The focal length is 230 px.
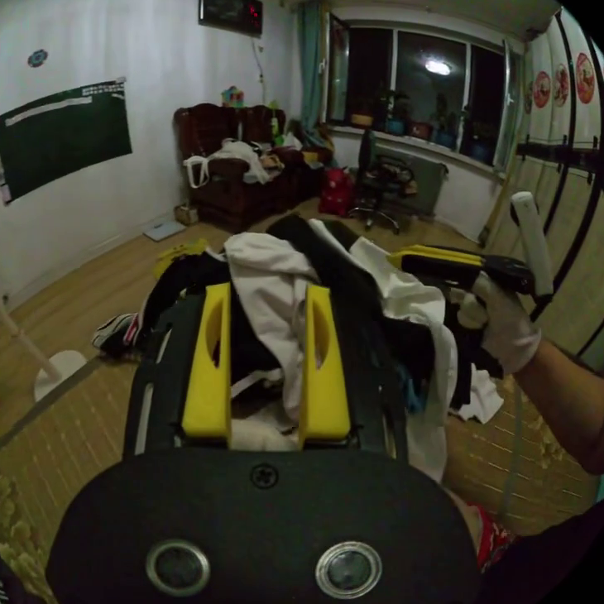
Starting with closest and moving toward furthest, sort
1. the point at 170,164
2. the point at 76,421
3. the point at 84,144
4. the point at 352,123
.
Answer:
the point at 76,421 < the point at 84,144 < the point at 170,164 < the point at 352,123

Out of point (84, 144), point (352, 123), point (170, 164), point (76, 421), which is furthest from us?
point (352, 123)

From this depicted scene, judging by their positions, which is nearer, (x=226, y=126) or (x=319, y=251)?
(x=319, y=251)

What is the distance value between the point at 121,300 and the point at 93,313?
11.55 inches

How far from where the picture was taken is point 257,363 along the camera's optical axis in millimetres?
497

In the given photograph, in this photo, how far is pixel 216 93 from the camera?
2.484 meters

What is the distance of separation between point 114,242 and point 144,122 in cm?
162.5

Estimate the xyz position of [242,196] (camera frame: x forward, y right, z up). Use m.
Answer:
(2.453, -0.661, 1.215)

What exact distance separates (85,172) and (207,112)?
1.825 meters

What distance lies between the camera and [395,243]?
3012 millimetres

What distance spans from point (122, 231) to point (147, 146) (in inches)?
46.32

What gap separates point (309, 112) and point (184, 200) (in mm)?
2855

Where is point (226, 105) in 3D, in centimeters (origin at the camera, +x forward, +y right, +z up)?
(272.4, -105.9, 306.8)

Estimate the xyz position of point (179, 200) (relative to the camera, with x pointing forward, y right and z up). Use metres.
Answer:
(2.989, -1.807, 1.544)

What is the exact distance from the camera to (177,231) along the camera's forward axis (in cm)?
273.3

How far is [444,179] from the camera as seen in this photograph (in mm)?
3443

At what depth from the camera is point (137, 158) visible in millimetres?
2109

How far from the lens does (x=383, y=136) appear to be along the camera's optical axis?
347.9cm

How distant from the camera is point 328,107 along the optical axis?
11.421 ft

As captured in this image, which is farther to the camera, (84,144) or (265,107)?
(265,107)

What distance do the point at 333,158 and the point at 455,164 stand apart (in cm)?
223.5

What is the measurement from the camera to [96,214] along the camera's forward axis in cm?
197.9
